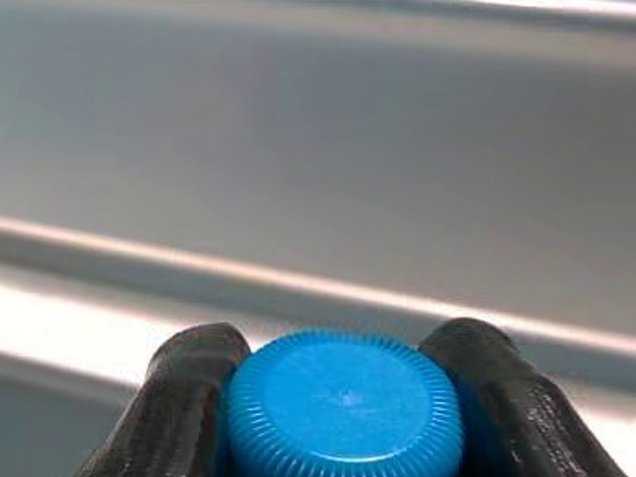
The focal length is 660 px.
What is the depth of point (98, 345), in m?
0.21
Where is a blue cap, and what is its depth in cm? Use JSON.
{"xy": [347, 437], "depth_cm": 7.4}
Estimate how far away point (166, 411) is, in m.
0.07
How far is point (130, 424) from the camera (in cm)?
7.0
